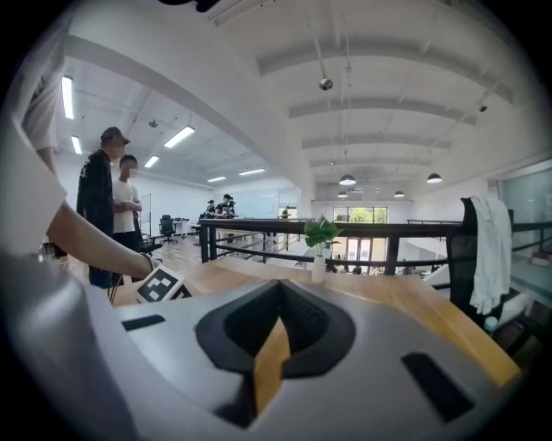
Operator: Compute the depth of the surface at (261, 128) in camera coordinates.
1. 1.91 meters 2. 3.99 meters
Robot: 1
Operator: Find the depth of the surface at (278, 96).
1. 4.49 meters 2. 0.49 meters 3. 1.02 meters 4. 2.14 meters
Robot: 4
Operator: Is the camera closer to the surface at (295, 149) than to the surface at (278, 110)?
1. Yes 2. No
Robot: 2
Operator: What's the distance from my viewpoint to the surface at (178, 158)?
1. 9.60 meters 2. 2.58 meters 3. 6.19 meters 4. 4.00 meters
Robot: 4
